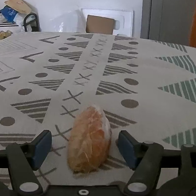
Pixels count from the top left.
> I'm about to grab the peeled citrus segment at pixel <90, 140>. How wide is it (mm)?
34 mm
> Could you estimate how far the peeled citrus segment at pixel <90, 140> is from the camera (mm)?
138 mm
